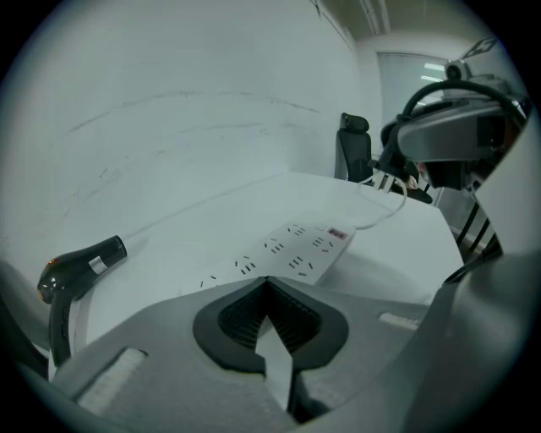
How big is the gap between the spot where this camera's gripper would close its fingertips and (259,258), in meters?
0.038

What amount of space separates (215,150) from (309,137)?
53.3cm

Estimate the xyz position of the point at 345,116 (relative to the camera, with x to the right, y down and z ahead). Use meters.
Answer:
(0.653, -0.847, 0.840)

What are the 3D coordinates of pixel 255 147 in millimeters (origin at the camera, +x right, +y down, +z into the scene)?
(-49, -240, 424)

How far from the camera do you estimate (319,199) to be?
1.013ft

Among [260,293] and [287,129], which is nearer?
[260,293]

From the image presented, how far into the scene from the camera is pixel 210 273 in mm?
127

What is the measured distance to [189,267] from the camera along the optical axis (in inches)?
6.32

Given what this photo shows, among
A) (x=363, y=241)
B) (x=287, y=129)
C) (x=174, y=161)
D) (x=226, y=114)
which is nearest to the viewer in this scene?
(x=363, y=241)

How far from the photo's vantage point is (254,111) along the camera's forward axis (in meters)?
0.367

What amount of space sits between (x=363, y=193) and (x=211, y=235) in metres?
0.411

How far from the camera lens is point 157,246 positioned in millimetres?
200

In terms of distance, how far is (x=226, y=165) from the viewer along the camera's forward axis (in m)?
0.373

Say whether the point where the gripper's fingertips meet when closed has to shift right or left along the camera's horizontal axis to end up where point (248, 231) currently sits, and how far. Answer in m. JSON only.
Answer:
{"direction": "left", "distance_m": 0.044}

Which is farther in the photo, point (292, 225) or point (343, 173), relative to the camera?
point (343, 173)

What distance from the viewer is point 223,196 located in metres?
0.372

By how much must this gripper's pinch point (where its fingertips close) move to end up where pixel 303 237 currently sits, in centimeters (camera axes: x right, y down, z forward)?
(3.7, -2.4, 5.3)

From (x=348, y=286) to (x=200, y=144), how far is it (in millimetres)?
429

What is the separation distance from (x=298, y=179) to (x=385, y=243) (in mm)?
349

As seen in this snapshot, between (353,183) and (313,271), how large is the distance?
40.7cm

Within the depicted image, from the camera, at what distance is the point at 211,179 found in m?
0.355

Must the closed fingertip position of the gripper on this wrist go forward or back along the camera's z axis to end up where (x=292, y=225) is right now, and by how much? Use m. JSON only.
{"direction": "forward", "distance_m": 0.076}

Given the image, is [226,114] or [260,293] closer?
[260,293]

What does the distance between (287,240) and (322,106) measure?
89.4 cm

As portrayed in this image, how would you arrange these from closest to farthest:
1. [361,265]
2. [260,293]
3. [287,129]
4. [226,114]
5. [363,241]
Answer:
1. [260,293]
2. [361,265]
3. [363,241]
4. [226,114]
5. [287,129]

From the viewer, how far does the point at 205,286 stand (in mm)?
125

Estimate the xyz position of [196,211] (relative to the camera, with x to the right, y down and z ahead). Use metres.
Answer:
(-0.188, -0.007, 0.305)
